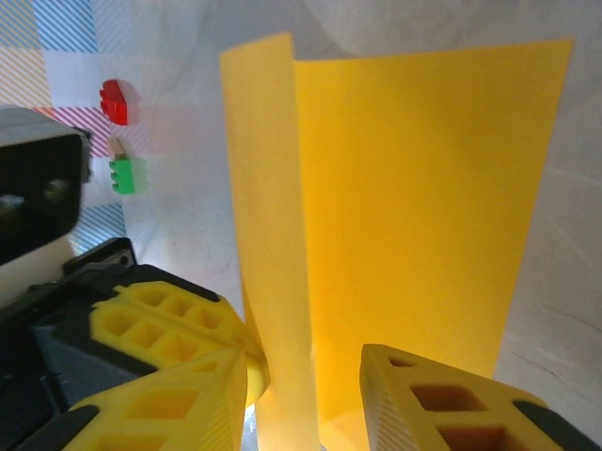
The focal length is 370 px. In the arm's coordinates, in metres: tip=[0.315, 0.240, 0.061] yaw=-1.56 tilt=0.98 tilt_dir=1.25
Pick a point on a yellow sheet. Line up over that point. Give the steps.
Yellow sheet: pixel (398, 166)
Where the gripper would land: (429, 314)
Offset right in the picture ≈ -0.013 m
Offset up in the picture ≈ 0.048 m
Picture right, in the arm's axes = (cos(yaw), sin(yaw)) = (cos(-1.56), sin(-1.56)) = (0.011, -1.000)
Picture up, in the arm's axes = (-sin(yaw), cos(yaw)) = (1.000, 0.011)
Move = offset right * picture right + offset up * picture up = -0.013 * (0.011, -1.000) + 0.048 * (1.000, 0.011) = (0.048, 0.014) m
Goal = tip + move = (0.315, 0.240) + (0.048, 0.014) = (0.363, 0.254) m
Distance to move = sqrt(0.048^2 + 0.014^2) = 0.050 m
Lined up before moving (within 0.02 m)? 0.050 >= 0.02, so no
